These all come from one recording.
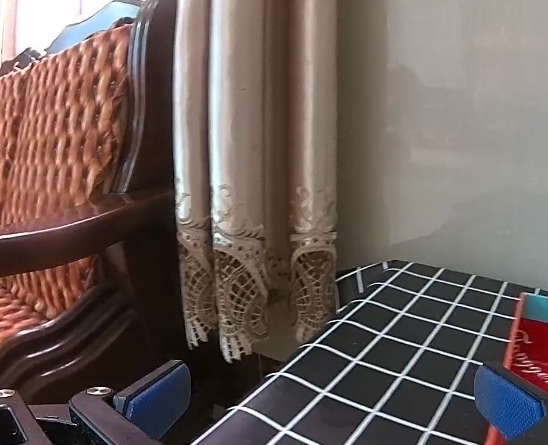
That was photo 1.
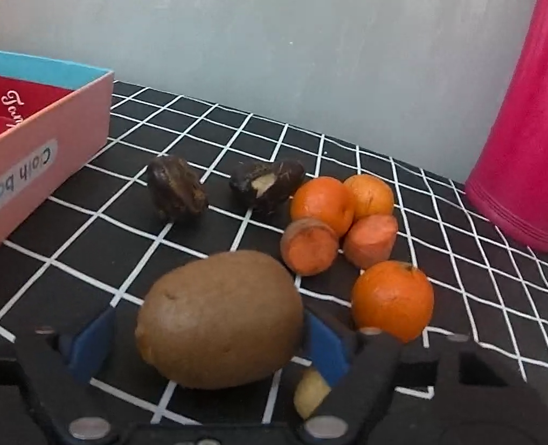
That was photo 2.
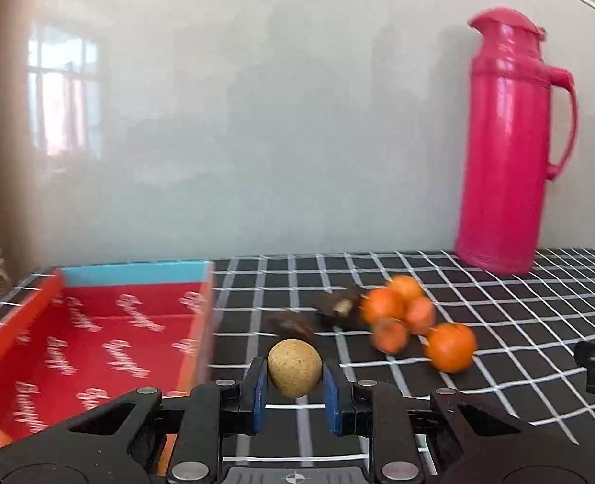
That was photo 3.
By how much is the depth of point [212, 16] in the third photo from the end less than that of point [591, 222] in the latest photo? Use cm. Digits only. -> 10.0
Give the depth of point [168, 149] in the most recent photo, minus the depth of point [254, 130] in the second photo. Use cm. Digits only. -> 10.7
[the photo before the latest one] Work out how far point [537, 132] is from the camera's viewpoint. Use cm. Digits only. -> 32.0
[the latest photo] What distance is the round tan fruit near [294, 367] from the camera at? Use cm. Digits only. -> 12.1
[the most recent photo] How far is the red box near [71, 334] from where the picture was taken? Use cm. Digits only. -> 29.8
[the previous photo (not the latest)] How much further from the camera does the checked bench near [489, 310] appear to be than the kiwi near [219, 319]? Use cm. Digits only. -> 12.0
